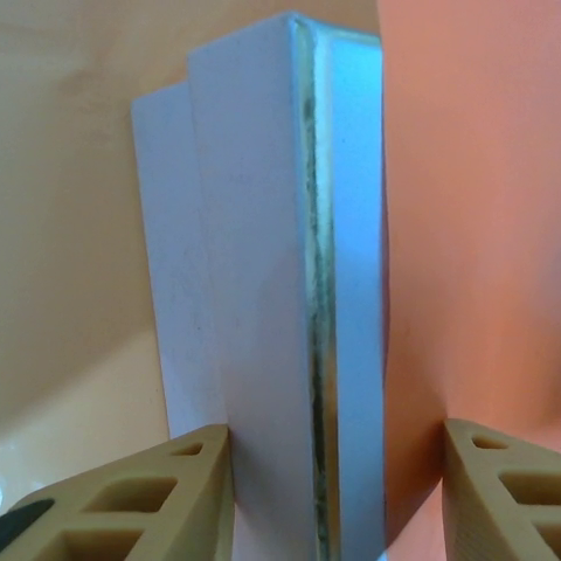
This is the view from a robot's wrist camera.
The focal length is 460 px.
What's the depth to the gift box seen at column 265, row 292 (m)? It's roughly 0.070 metres from the lens.
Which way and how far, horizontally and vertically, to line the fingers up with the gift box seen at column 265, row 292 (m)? About 0.011 metres to the left and 0.039 metres up.
